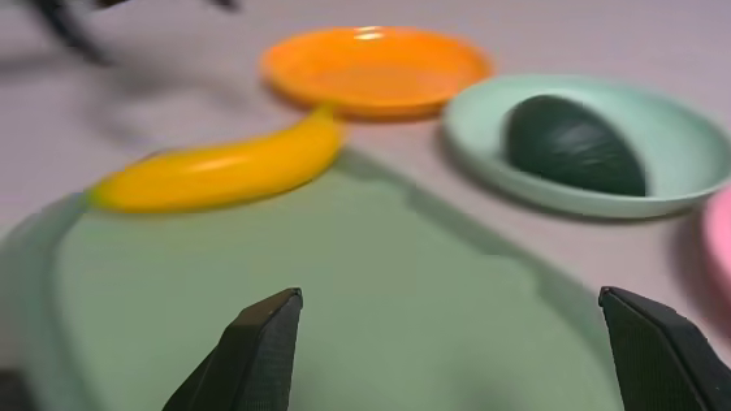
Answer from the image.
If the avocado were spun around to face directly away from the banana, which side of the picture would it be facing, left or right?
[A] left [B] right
B

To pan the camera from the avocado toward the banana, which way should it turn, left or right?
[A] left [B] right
A

